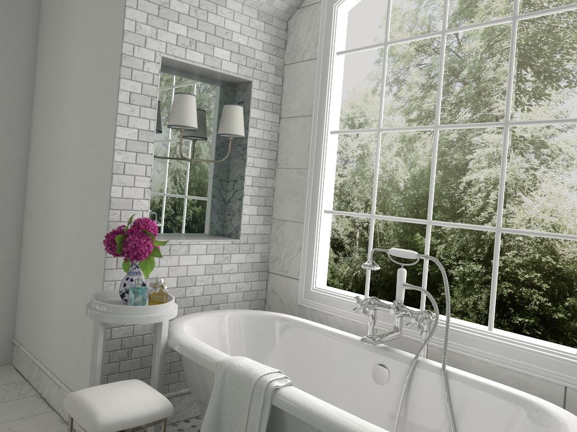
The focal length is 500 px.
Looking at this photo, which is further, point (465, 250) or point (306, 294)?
point (465, 250)

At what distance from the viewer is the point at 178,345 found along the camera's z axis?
2.38 m

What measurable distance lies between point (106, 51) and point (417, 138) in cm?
660

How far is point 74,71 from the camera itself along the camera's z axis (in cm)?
329

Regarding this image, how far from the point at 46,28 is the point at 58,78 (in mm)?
552

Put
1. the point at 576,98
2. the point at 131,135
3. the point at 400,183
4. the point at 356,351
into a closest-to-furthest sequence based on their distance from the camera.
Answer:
the point at 356,351
the point at 131,135
the point at 576,98
the point at 400,183

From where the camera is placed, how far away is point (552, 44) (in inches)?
280

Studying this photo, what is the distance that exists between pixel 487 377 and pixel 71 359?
238 centimetres

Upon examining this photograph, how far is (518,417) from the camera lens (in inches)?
78.5

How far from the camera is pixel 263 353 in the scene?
298cm

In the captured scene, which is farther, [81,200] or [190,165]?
[190,165]

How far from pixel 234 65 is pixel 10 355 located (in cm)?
284

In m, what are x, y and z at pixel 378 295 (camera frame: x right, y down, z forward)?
(1.63, 1.83, 9.05)

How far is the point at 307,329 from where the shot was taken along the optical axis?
2889 mm

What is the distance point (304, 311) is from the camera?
130 inches

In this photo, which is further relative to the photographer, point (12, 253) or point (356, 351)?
point (12, 253)

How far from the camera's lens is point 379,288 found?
29.7 feet

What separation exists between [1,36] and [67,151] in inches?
47.8

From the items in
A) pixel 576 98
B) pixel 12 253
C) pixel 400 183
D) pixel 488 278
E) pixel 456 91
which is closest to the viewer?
pixel 12 253

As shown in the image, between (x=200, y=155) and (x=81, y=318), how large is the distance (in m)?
1.25

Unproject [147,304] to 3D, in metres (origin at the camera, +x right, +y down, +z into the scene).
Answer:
(-0.74, 0.57, 2.61)

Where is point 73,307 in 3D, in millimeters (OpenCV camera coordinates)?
(-1321, 692, 3069)

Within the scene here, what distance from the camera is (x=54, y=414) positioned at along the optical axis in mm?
3133
